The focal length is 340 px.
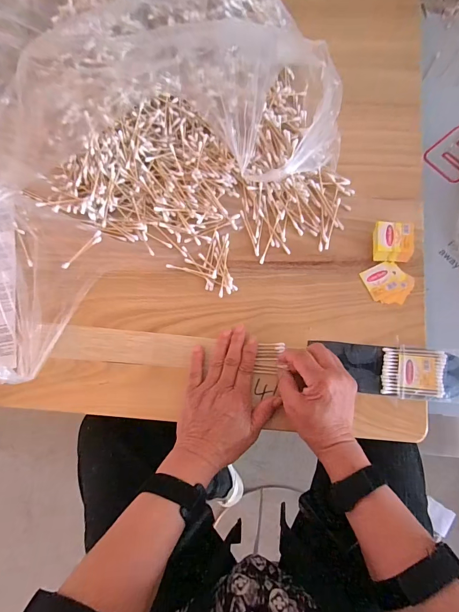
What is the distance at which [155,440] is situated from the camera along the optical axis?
1.568 feet

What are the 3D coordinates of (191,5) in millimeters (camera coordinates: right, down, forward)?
(-50, -414, 531)

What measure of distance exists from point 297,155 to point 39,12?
0.43 meters

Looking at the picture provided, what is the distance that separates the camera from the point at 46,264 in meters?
0.49

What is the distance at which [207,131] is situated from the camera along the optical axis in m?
0.51

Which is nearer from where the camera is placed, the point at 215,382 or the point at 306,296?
the point at 215,382

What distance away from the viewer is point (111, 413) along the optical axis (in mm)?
414

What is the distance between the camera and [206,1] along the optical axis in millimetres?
527

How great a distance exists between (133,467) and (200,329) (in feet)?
0.71

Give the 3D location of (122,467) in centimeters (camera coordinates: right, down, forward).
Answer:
(-14.8, 22.5, 46.5)

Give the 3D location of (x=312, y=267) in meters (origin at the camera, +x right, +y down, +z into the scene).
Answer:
(0.111, -0.050, 0.452)

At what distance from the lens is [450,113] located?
571mm

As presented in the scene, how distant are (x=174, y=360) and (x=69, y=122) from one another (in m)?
0.34

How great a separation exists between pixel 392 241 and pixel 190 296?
0.874 feet

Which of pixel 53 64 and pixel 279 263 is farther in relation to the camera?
pixel 53 64

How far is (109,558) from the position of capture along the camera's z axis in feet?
0.90

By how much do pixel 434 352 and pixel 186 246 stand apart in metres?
0.34

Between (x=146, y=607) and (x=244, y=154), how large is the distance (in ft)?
1.57

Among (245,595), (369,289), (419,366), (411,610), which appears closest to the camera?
(411,610)

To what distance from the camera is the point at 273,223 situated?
0.47 meters

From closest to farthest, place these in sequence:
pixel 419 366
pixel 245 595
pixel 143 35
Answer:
1. pixel 245 595
2. pixel 419 366
3. pixel 143 35

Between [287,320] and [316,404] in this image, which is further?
[287,320]

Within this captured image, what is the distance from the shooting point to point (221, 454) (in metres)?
0.36
